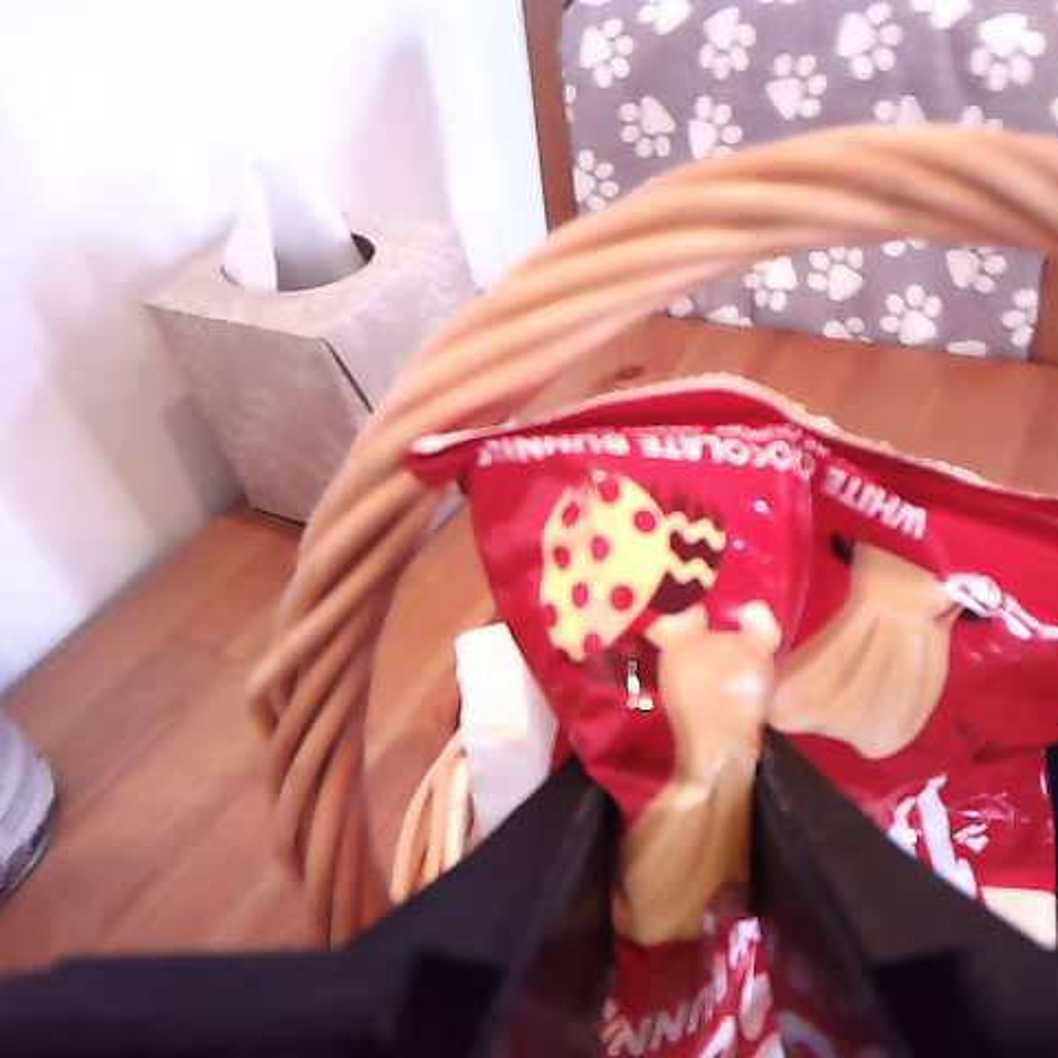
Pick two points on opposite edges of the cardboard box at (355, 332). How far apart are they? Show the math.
Actual size ≈ 14.3 cm
Opposite edges: (203, 414), (468, 273)
Apparent size = √((468 − 203)² + (414 − 273)²) = 300 px
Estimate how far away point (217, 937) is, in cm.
34.1
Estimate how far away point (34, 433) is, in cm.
43.6
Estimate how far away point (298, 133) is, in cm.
52.0
